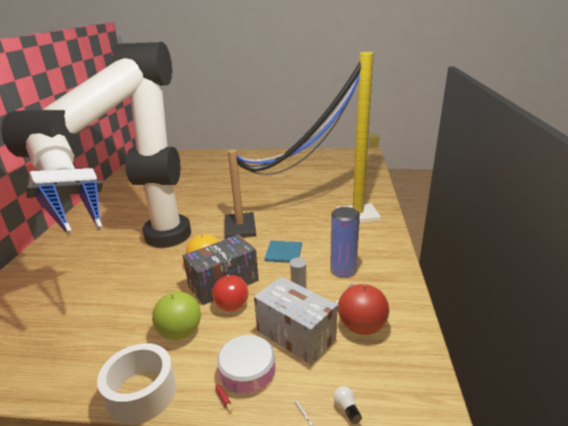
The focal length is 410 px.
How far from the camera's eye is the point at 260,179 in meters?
1.24

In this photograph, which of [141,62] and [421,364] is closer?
[421,364]

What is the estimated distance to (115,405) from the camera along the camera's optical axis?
523 mm

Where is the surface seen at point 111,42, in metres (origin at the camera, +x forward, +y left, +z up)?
(1.317, 0.560, 0.554)

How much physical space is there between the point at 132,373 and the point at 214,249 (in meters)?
0.26

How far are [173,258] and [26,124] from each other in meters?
0.38

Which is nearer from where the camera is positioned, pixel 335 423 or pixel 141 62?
pixel 335 423

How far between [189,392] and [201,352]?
75 millimetres

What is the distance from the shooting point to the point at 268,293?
0.65 metres

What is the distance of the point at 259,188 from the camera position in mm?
1182

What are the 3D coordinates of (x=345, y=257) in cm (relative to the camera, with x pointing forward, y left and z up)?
(77.4, -11.6, -8.4)

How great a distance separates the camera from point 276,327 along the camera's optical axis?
0.64 metres

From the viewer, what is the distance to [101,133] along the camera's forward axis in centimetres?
126.2

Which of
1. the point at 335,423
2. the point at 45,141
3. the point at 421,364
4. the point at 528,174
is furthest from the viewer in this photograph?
the point at 528,174

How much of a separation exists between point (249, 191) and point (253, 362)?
2.129 ft

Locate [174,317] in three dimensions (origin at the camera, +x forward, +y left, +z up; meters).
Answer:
(0.632, 0.170, -0.164)

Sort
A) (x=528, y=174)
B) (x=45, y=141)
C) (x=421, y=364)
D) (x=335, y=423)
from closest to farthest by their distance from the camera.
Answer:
(x=335, y=423)
(x=421, y=364)
(x=45, y=141)
(x=528, y=174)

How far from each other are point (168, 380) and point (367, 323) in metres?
0.30

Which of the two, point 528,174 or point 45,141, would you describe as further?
point 528,174

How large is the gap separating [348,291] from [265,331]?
151 millimetres

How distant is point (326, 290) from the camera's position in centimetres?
76.9

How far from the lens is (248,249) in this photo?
2.514 feet

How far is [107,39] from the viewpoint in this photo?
1.29 metres
